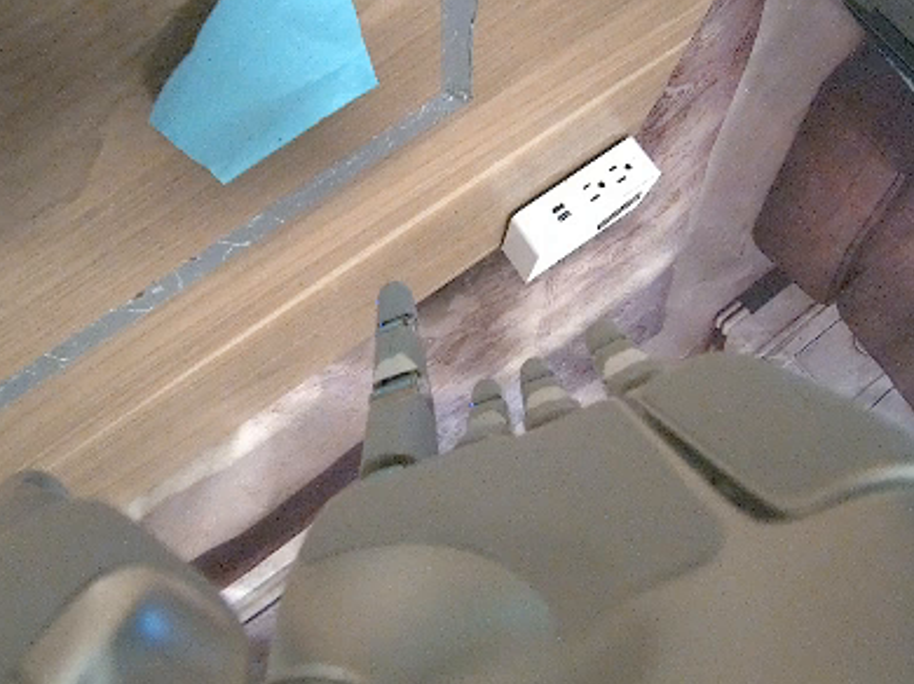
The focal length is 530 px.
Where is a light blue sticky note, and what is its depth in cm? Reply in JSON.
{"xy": [263, 69], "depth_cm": 18.2}
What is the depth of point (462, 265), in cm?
54.0
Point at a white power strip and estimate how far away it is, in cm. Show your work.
Pixel: (584, 204)
Opposite edges: (561, 183), (596, 233)
Apparent span = √((596 − 561)² + (233 − 183)²) = 61 px
Actual span ≈ 5.8 cm
Distance = focal length × actual span / apparent span = 530 × 5.8 / 61 = 50.4 cm
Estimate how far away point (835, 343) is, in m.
0.505
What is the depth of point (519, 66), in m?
0.288
